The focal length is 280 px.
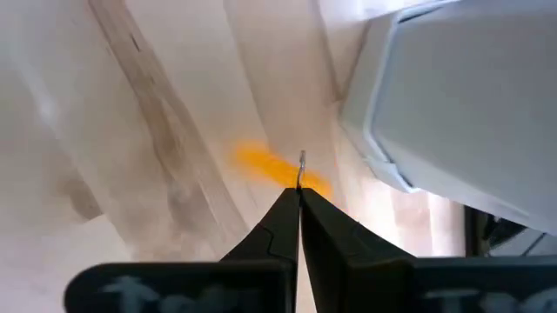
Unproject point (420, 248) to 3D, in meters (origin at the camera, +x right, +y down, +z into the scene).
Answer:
(0.135, 0.087, 0.264)

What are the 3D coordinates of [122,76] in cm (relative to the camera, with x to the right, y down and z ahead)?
(-6.7, -3.4, 12.3)

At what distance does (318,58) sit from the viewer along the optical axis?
0.553ft

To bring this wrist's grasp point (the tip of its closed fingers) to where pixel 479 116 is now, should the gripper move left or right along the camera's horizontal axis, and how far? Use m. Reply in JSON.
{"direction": "right", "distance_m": 0.073}

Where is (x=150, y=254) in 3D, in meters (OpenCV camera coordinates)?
(-0.065, 0.050, 0.144)

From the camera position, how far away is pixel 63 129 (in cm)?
11.6

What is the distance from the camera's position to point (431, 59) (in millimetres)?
128

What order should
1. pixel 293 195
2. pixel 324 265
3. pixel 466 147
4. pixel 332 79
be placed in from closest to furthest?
pixel 324 265 → pixel 293 195 → pixel 466 147 → pixel 332 79

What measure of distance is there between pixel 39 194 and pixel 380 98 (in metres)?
0.172

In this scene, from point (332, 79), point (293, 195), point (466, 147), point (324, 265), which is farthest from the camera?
point (332, 79)

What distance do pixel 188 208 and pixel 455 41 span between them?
0.146 metres

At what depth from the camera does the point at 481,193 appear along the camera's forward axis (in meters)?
0.127

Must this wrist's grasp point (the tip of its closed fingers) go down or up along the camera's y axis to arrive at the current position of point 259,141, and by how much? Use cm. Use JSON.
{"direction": "up", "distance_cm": 2.7}

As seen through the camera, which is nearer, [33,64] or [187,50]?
[33,64]

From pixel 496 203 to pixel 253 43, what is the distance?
138mm

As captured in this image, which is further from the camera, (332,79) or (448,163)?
(332,79)

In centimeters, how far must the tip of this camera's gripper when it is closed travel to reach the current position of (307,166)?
7.4

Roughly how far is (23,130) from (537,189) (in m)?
0.199

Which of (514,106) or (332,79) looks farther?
(332,79)

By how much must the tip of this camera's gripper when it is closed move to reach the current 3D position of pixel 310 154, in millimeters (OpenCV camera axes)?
(11, -20, 71)

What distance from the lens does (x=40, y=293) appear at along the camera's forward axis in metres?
0.124

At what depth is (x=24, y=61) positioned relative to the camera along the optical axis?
106mm

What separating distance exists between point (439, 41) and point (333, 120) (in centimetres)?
7.5

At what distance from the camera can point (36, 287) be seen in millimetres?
123

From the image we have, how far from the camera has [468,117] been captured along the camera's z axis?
120mm

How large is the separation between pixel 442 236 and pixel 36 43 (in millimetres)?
332

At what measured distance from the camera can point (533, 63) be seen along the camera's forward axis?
0.308 ft
